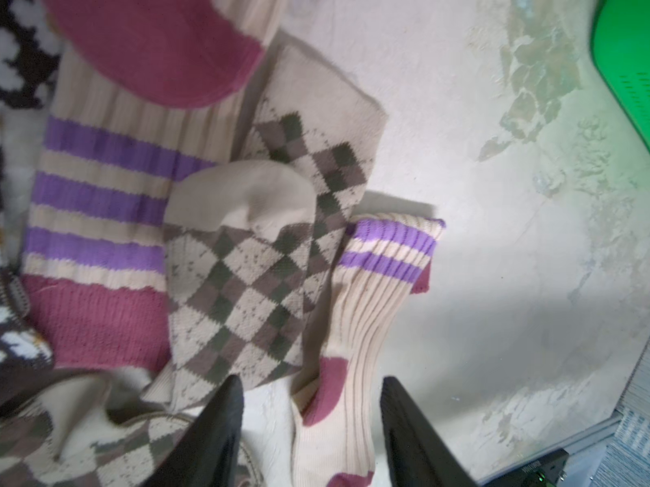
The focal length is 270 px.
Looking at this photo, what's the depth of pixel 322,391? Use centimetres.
It's 17.8 cm away.
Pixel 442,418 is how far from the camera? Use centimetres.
It's 27.6 cm away.
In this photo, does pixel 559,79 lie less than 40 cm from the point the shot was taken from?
Yes
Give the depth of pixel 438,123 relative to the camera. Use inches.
It's about 6.9 in away.
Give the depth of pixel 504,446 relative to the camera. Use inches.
13.9 in.
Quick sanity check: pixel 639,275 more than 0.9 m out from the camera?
No
